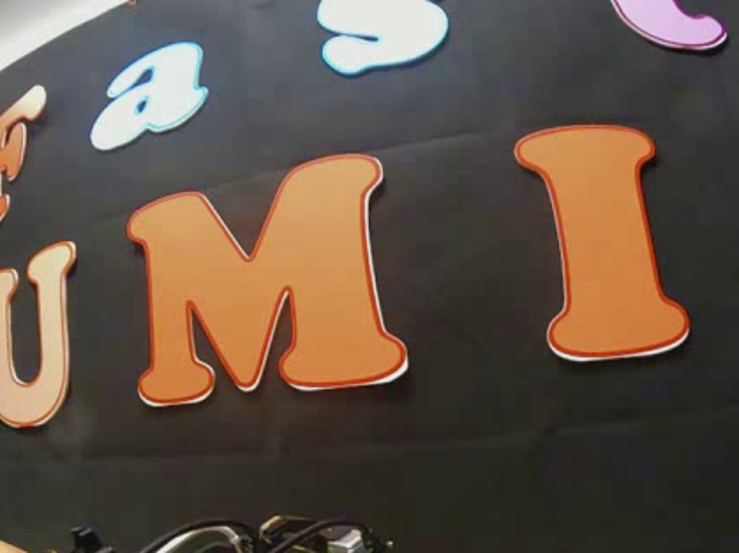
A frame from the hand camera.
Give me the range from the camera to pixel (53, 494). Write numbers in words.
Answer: Sixty-seven centimetres.
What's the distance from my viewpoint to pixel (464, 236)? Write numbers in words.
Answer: Fifty-eight centimetres.
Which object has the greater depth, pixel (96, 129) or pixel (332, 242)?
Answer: Pixel (96, 129).
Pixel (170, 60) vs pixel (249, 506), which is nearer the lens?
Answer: Pixel (249, 506).
